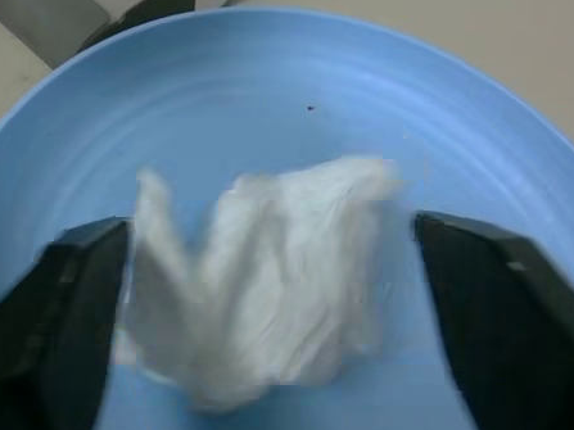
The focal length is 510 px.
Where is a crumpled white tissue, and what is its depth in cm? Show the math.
Location: (257, 283)
Edge pixels: (238, 405), (269, 174)
Span in the image = √((269 − 238)² + (405 − 174)²) = 233 px
Physical span ≈ 5.1 cm
Distance from the camera = focal length × physical span ÷ span in the image = 510 × 5.1 ÷ 233 = 11.2 cm
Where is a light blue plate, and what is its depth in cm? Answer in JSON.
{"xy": [231, 90], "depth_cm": 16.2}
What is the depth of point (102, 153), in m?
0.146
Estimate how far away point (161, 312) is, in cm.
10.7
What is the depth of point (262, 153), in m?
0.159
